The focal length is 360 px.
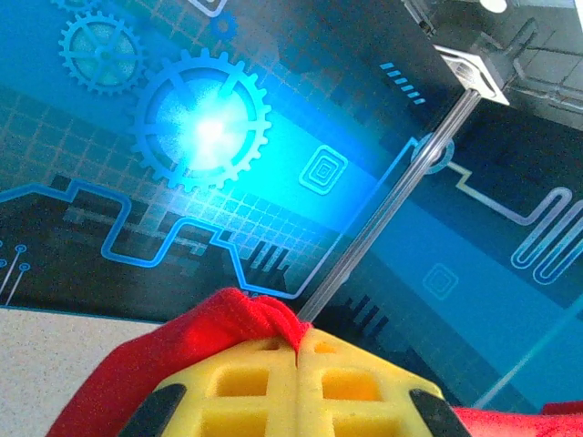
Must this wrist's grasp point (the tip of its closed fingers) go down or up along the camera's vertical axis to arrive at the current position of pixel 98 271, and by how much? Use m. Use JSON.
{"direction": "down", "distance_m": 0.081}

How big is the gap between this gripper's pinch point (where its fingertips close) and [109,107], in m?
0.638

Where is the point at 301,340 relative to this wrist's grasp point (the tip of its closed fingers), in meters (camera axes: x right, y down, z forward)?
(0.001, -0.006, -0.012)

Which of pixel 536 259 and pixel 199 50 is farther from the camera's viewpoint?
pixel 536 259

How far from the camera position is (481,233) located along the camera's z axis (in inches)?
34.10

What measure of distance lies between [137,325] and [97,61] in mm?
579

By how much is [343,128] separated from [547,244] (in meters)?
0.519

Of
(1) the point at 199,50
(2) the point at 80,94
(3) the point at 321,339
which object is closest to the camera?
(3) the point at 321,339

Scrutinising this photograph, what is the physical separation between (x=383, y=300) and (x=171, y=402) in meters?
1.007

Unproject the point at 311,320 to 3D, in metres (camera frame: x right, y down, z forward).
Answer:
(0.067, 0.334, 1.153)

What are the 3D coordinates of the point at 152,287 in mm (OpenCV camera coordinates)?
(-332, 165, 844)

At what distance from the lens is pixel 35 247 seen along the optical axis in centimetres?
66.5

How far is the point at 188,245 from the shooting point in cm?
82.8

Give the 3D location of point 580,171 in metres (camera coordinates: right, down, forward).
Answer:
(0.623, -0.100, 0.755)

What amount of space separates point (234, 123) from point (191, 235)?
0.909ft

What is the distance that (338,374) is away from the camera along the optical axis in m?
0.071

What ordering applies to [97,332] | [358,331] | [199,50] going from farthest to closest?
1. [358,331]
2. [97,332]
3. [199,50]

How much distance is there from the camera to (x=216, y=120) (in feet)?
2.311

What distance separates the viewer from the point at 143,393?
79 mm

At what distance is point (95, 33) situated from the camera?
539 mm

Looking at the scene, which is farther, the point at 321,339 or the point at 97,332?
the point at 97,332

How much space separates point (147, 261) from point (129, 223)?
111 millimetres

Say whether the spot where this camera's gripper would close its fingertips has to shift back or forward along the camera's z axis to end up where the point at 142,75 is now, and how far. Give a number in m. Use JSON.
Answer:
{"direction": "forward", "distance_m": 0.507}

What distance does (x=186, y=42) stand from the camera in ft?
1.985

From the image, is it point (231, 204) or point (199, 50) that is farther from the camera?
point (231, 204)

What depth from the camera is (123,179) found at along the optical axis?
0.679 metres

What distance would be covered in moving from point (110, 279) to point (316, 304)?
618 millimetres
